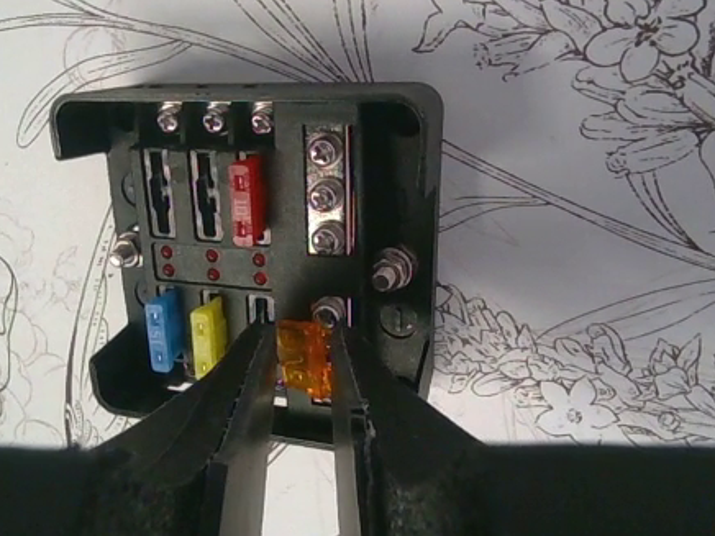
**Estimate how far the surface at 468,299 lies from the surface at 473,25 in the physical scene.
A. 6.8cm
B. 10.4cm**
A

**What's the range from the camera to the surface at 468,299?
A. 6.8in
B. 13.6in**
A

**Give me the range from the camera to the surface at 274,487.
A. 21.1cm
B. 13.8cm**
A

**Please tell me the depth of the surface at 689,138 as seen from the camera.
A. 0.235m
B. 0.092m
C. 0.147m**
C

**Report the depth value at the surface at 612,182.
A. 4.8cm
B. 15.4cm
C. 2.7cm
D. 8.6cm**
B

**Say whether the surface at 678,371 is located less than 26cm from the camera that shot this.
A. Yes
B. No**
A

